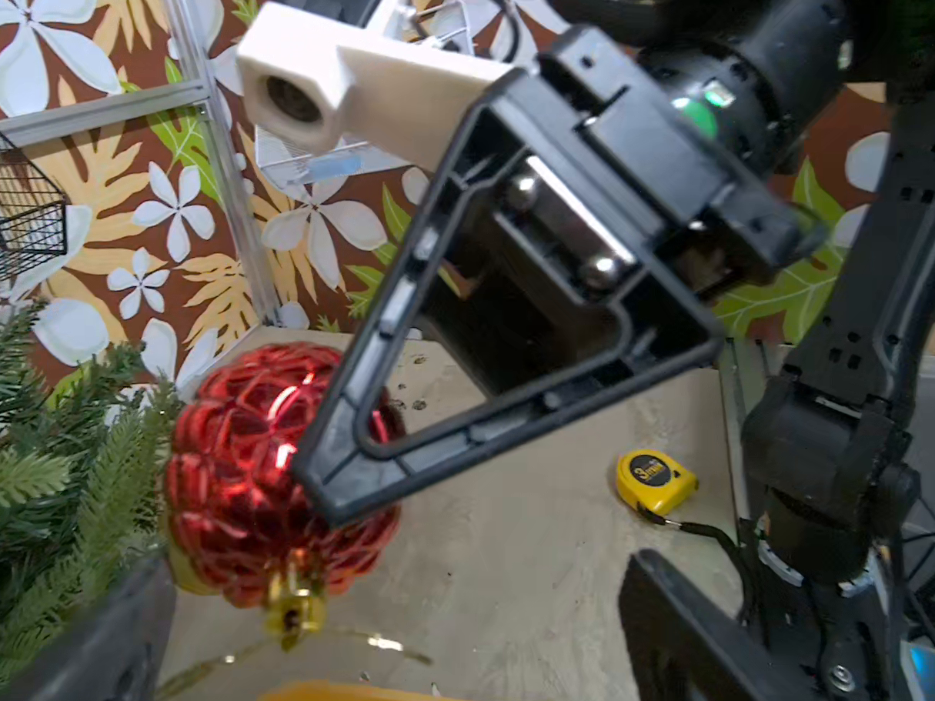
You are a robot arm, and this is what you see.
[INFO] the yellow tape measure at <653, 480> left or right of hand: right
[INFO] fingers to the yellow tape measure at <653, 480> forward along the approach axis (centimeters): 27.6
